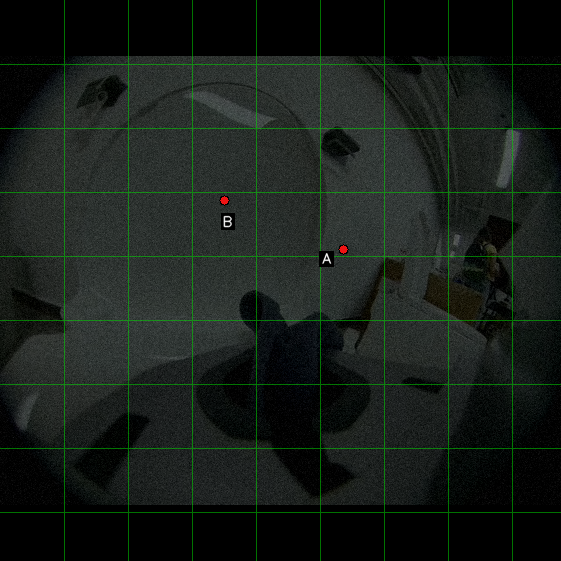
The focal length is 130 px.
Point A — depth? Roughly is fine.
Roughly 699 mm

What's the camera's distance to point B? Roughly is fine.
Roughly 141 mm

